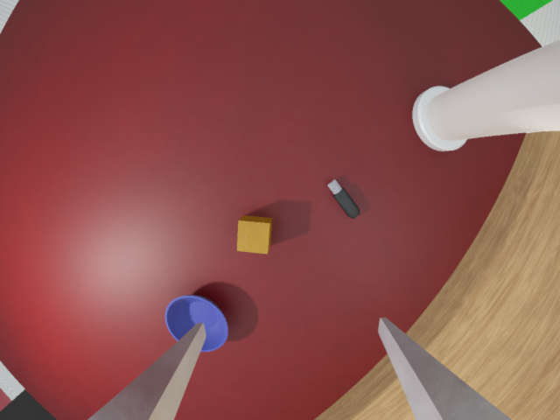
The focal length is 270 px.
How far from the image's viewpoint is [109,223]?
362mm

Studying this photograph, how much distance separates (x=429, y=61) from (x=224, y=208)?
1.181ft

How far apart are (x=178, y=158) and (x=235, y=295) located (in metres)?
0.206

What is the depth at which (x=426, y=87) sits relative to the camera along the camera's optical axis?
0.311 m

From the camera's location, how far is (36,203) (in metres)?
0.367

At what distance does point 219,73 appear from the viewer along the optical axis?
324mm

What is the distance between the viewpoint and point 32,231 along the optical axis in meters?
0.376

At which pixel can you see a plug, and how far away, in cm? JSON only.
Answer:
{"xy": [344, 199], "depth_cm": 32.7}

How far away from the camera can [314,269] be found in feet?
1.163

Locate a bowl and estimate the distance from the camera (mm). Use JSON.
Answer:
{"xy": [195, 313], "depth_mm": 369}

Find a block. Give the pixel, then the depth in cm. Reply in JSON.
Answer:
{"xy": [254, 234], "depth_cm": 31.3}

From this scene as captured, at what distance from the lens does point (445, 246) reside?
34.1cm

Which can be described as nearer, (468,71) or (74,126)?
(468,71)

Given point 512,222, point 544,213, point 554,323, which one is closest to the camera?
point 554,323

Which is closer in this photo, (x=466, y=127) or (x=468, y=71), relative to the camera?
(x=466, y=127)

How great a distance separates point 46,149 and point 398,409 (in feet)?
3.030

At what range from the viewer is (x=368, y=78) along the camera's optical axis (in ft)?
1.034

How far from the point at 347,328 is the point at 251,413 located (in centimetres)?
25.8

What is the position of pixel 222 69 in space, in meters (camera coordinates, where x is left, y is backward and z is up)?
(0.077, -0.323, 0.189)

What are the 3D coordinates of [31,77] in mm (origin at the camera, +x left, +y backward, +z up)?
(509, -333, 271)
